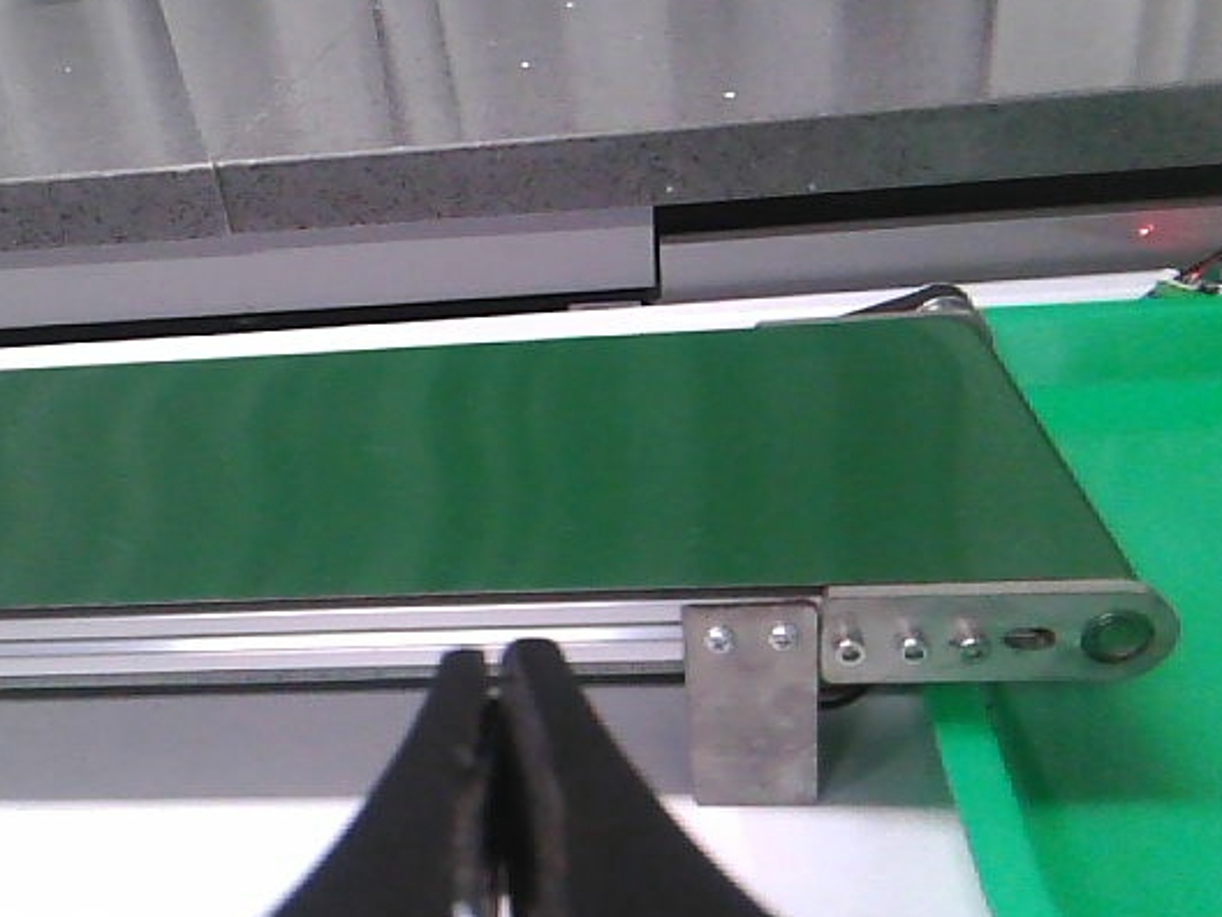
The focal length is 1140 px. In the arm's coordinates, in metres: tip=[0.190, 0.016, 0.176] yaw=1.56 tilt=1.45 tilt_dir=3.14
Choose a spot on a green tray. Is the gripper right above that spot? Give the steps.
Green tray: pixel (1095, 793)
Where the gripper would land: below the picture
Error right in the picture ≈ 0.143 m
Error up in the picture ≈ 0.135 m
Picture right, in the arm's axes = (cos(yaw), sin(yaw)) = (cos(1.56), sin(1.56)) = (0.011, 1.000)
Picture up, in the arm's axes = (-sin(yaw), cos(yaw)) = (-1.000, 0.011)
Move = error right · picture right + error up · picture up = 0.143 · (0.011, 1.000) + 0.135 · (-1.000, 0.011) = (-0.133, 0.144) m
New position = tip + move = (0.190, 0.016) + (-0.133, 0.144) = (0.057, 0.160) m
Distance to move = √((-0.133)² + 0.144²) = 0.196 m
Lined up (within 0.02 m)? 0.196 ≥ 0.02, so no
